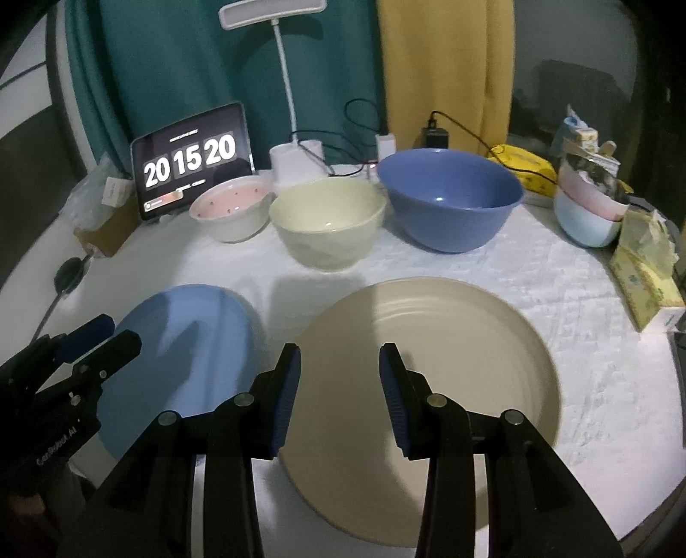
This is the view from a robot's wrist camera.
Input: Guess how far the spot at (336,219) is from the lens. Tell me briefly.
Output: The distance between the lens and the spot at (336,219) is 31.9cm.
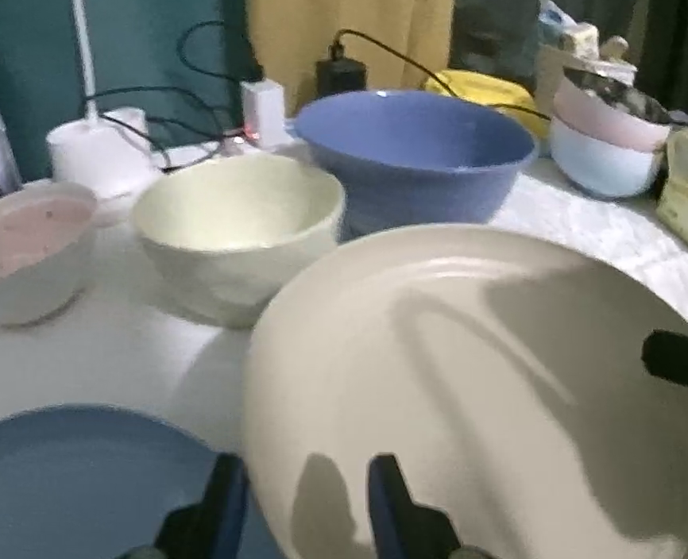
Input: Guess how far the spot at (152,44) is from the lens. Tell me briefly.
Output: The distance between the lens and the spot at (152,44) is 40.7cm.
